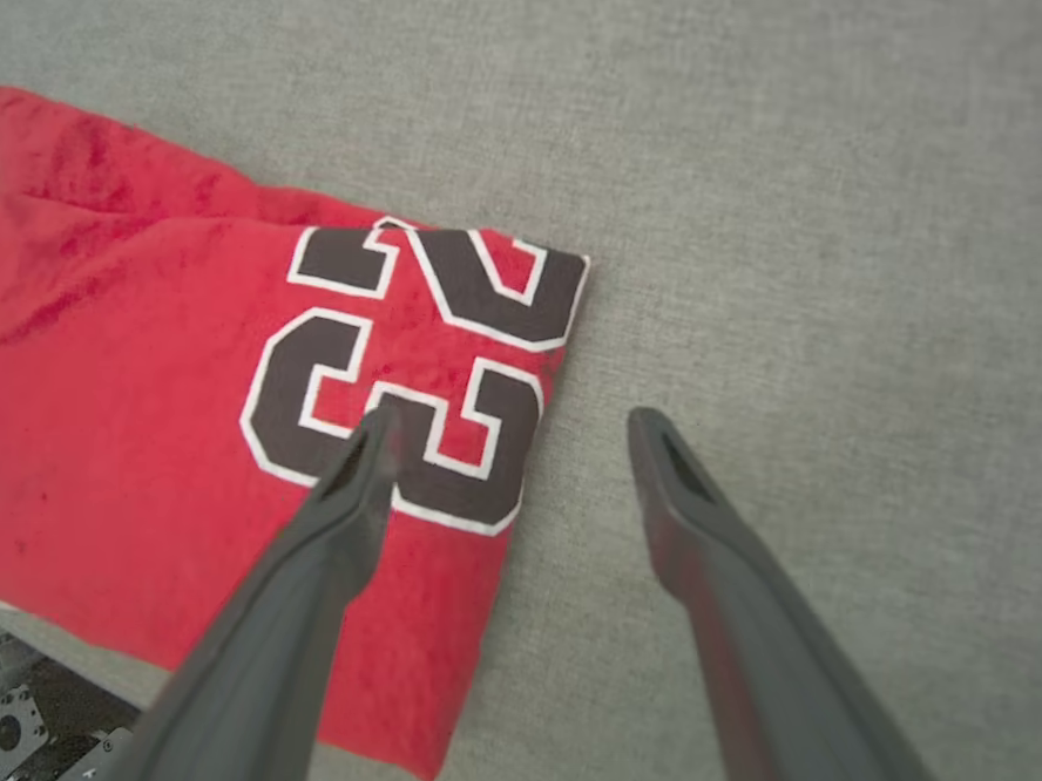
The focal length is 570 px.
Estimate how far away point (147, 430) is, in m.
0.16
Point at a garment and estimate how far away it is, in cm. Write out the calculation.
Location: (162, 317)
Opposite edges: (118, 650), (256, 186)
Size in pixels = √((256 - 118)² + (650 - 186)²) = 484 px
Physical size ≈ 14.7 cm
Depth = focal length × physical size / size in pixels = 570 × 14.7 / 484 = 17.3 cm
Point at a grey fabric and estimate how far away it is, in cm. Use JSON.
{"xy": [898, 178], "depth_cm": 16.3}
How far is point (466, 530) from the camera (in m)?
0.15
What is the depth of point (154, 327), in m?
0.17
